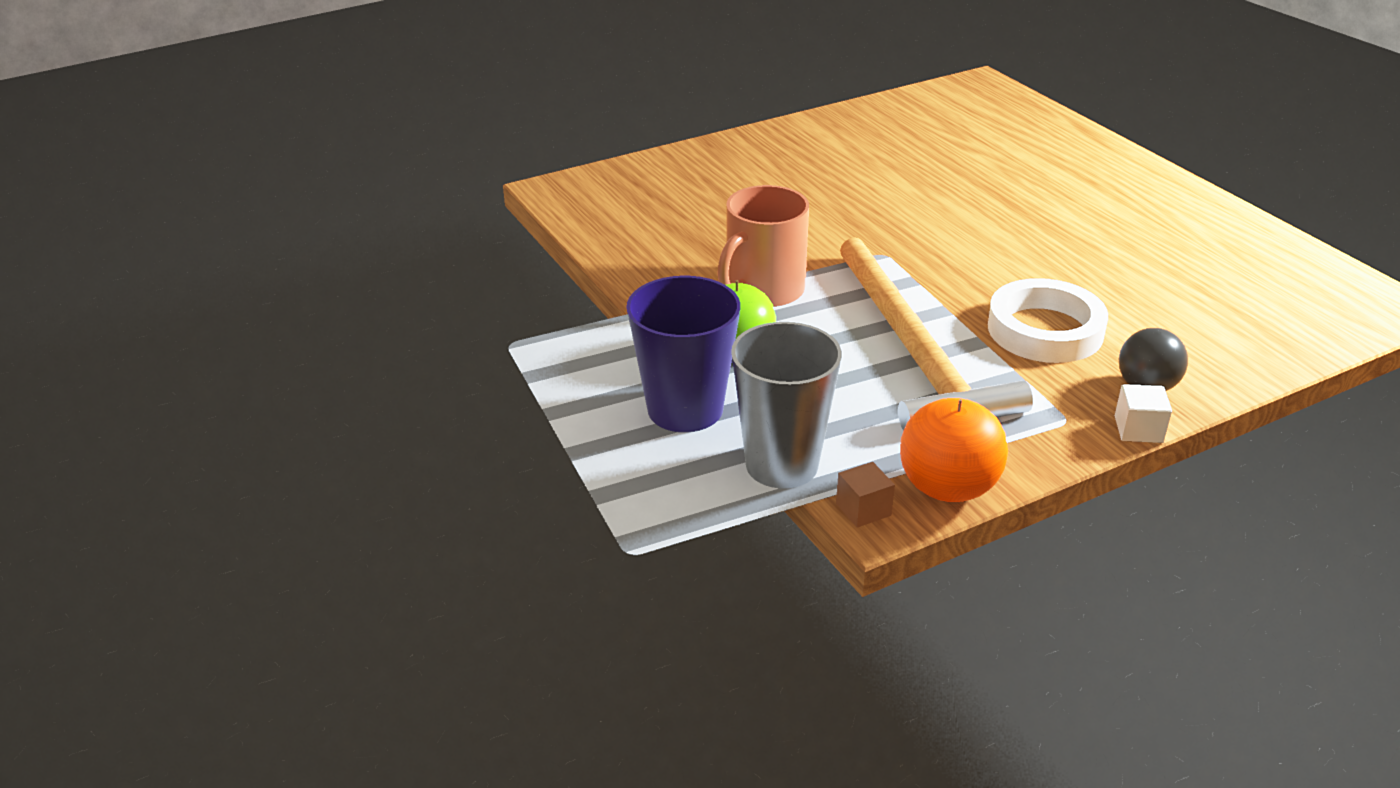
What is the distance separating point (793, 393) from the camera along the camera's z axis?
94.7 centimetres

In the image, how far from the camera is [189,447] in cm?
218.9

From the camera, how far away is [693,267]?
4.234ft

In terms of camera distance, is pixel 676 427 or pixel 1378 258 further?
pixel 1378 258

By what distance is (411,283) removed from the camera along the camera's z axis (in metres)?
2.612

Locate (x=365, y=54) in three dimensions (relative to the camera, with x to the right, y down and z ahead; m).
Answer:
(-0.931, -0.945, 3.595)

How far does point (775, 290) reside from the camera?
47.99 inches

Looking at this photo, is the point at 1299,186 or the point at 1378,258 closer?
the point at 1378,258

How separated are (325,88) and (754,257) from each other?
253.2 cm

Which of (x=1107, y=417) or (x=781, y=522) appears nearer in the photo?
(x=1107, y=417)

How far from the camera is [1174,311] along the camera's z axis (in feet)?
4.002

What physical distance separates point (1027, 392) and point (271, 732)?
113.8cm

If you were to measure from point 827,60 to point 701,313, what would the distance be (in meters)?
2.619

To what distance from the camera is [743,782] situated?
1.635m

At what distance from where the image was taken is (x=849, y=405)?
3.621 feet

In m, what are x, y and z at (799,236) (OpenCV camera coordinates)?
(0.092, -0.146, 1.198)

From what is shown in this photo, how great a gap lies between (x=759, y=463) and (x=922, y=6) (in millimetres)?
3174

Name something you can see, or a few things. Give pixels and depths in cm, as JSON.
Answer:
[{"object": "mug", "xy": [767, 244], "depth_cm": 118.9}, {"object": "cup", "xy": [784, 408], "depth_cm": 95.8}]
